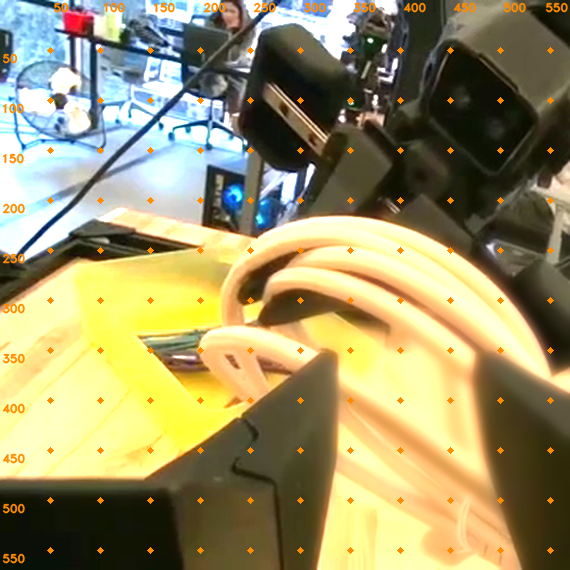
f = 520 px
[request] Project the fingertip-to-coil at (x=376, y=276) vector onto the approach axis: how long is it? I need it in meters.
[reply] 0.046 m
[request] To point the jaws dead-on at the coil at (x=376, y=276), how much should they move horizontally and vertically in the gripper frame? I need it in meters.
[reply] left 0.007 m / up 0.008 m
